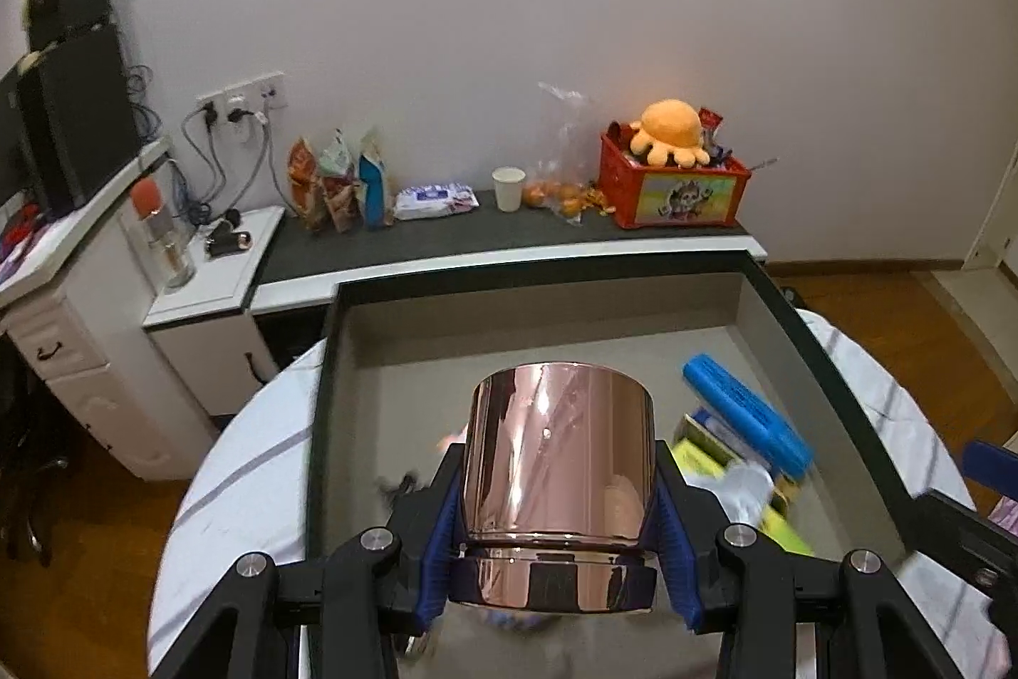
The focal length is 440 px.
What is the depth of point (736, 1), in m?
0.805
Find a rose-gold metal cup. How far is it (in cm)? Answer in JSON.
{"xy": [561, 439], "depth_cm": 8.7}
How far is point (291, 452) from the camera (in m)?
0.225
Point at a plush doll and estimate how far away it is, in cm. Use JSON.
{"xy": [668, 127], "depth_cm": 88.5}
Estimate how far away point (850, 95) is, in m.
1.043
